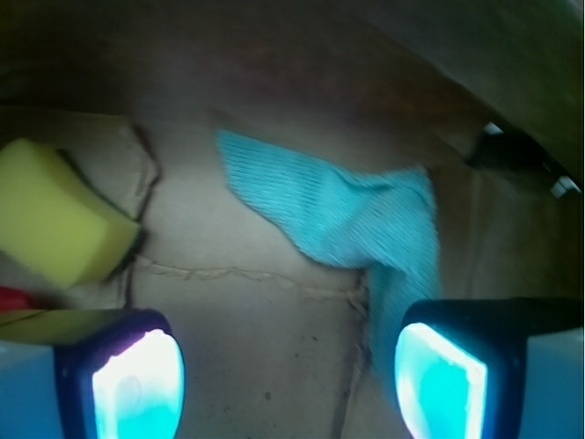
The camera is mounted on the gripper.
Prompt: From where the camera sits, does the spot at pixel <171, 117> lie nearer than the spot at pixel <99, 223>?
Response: no

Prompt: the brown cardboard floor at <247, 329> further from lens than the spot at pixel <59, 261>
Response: yes

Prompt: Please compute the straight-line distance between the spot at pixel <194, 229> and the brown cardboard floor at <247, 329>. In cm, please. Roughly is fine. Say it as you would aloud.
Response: five centimetres

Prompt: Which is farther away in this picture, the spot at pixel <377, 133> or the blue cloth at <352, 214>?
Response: the spot at pixel <377, 133>

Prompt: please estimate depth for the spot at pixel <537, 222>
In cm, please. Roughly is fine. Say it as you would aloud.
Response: twelve centimetres

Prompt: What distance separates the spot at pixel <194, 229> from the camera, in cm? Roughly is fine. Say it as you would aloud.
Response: thirteen centimetres

